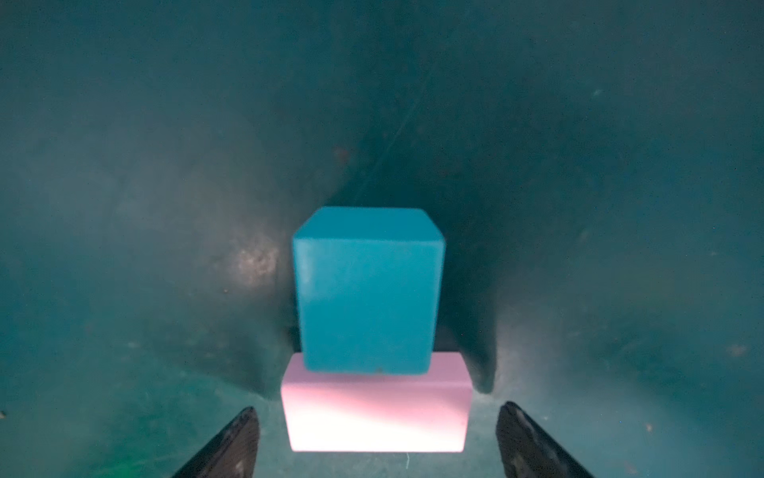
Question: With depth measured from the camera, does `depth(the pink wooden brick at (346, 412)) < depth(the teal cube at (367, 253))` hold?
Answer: no

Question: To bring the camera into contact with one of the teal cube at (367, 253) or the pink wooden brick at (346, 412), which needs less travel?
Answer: the teal cube

